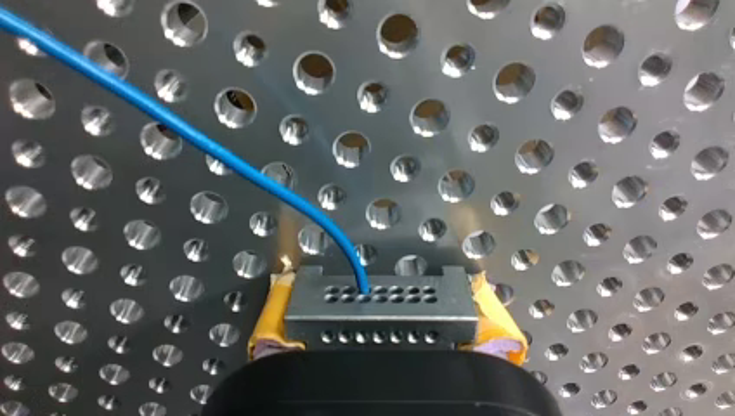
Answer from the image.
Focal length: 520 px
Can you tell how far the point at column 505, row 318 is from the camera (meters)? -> 0.117 meters.
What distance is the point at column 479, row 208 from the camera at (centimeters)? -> 13.7 centimeters.
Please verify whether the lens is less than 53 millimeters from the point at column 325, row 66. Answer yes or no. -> No.
